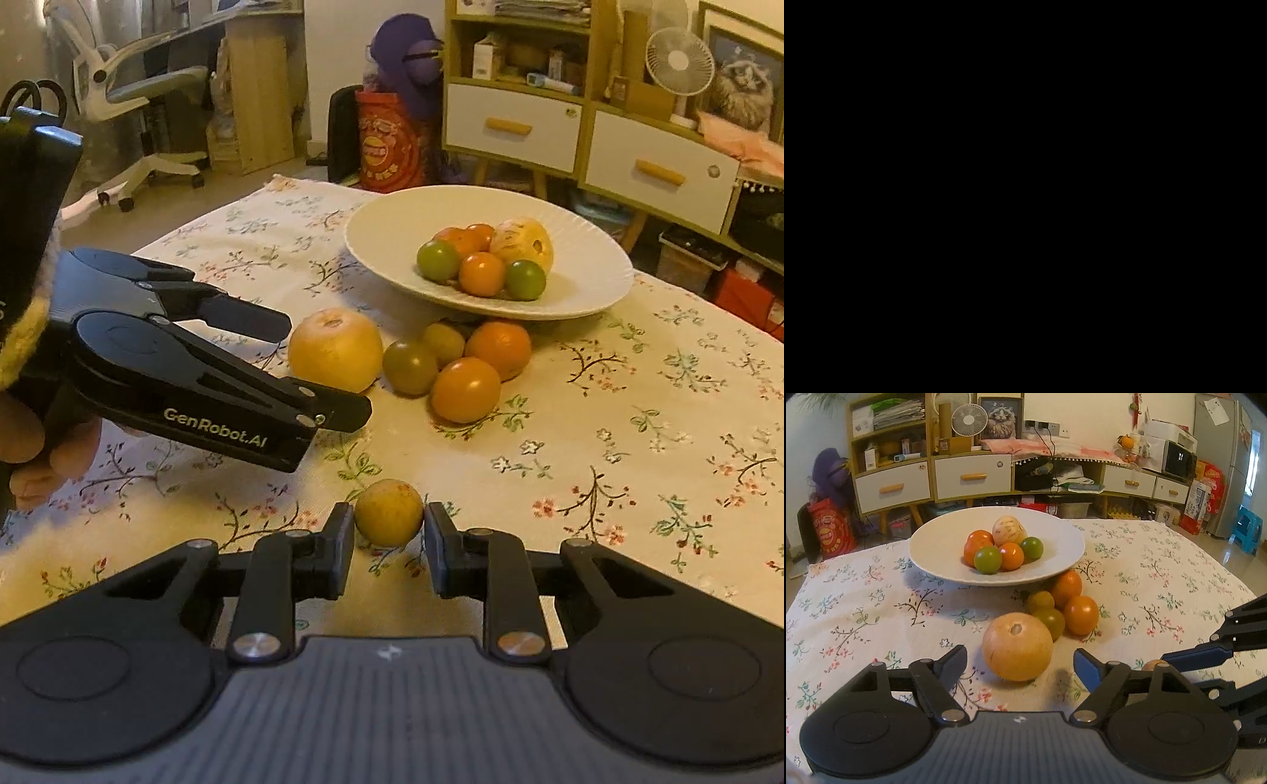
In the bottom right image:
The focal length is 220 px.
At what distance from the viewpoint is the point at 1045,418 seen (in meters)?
1.021

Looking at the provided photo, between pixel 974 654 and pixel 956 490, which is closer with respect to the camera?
pixel 974 654

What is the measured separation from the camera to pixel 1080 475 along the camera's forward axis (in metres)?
1.108

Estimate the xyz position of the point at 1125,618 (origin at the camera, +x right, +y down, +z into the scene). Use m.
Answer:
(0.107, 0.020, 0.207)

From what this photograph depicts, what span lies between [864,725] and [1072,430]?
1595mm

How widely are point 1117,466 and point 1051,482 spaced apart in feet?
1.498

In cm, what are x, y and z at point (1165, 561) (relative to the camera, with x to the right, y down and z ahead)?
(24.2, -6.1, 31.1)

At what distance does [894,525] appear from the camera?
0.981 metres

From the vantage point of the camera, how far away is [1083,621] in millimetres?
189

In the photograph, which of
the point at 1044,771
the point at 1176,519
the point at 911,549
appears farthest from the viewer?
the point at 1176,519

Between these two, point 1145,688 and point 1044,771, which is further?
point 1145,688

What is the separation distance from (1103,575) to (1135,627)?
0.091 metres

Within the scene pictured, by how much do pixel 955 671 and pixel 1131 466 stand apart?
150.1cm

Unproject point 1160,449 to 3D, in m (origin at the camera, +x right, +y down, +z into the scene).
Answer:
(0.965, -1.020, 1.046)

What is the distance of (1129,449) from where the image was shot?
1182 millimetres

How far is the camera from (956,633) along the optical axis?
7.70 inches

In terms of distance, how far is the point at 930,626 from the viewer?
0.654 ft

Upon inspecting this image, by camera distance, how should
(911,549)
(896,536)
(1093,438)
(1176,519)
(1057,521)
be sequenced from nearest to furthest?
(911,549) → (1057,521) → (896,536) → (1093,438) → (1176,519)

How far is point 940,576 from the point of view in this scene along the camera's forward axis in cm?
18.4

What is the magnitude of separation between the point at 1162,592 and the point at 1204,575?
5.99 inches

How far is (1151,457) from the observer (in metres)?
1.144

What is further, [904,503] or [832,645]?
[904,503]

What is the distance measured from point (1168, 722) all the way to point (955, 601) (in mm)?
210
